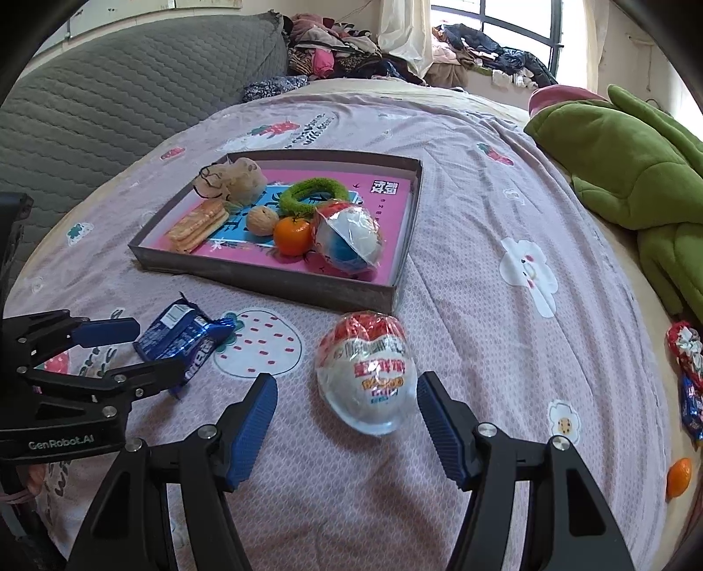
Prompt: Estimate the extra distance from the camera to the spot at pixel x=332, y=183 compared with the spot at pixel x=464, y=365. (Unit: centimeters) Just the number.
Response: 11.7

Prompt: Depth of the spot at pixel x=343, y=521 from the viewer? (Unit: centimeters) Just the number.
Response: 11.0

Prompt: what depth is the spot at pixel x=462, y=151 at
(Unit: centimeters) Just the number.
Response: 38.2

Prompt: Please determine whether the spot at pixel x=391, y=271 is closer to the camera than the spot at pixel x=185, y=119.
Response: Yes.

